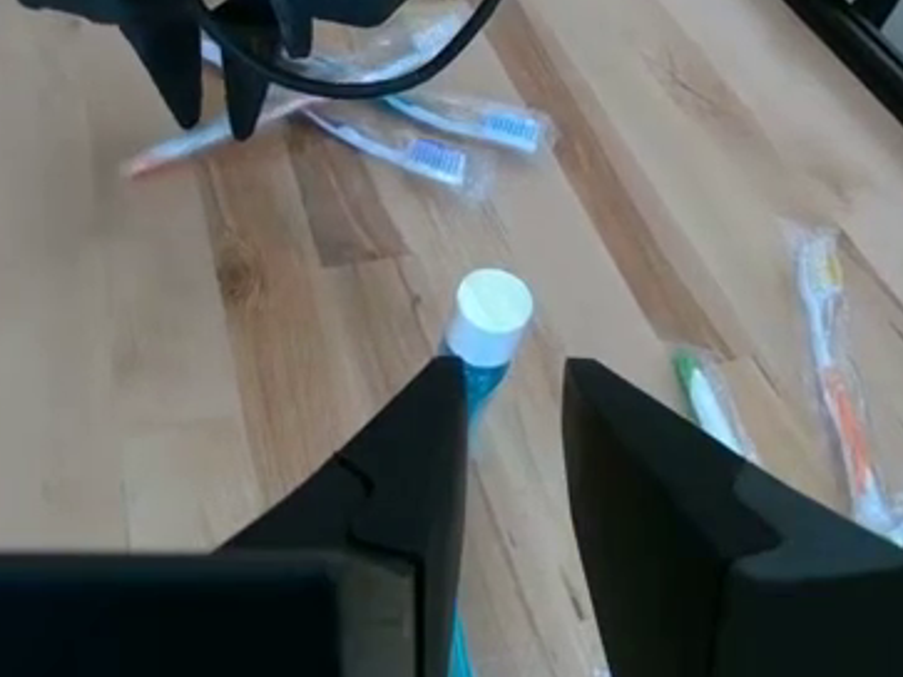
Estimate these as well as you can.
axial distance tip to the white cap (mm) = 113
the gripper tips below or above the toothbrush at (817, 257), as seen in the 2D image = below
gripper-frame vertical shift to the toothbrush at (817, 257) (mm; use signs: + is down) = 82
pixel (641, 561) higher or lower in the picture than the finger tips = lower
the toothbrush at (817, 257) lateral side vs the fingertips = right
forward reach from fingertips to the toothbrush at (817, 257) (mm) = 262
